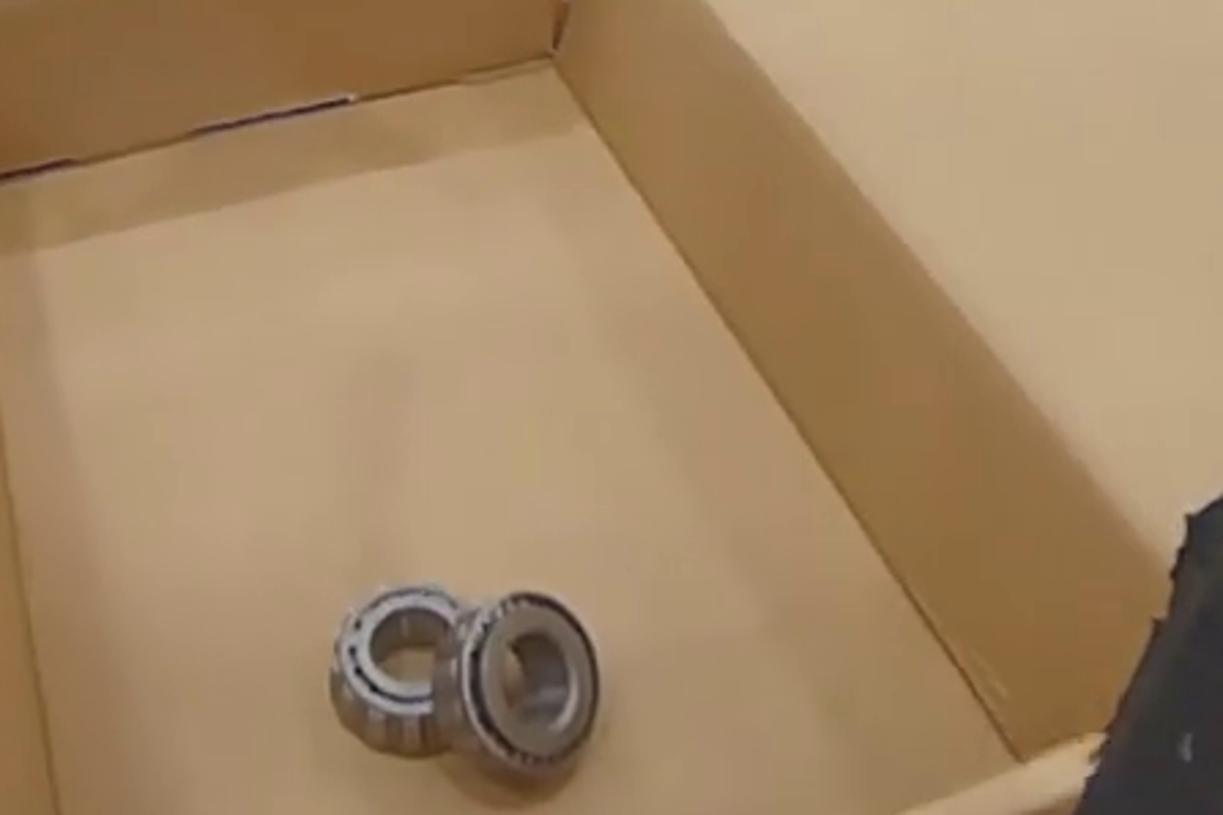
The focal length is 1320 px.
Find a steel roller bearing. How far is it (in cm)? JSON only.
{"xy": [384, 663], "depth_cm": 29.4}
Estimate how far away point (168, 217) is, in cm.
39.8
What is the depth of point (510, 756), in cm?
26.7
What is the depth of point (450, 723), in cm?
27.0
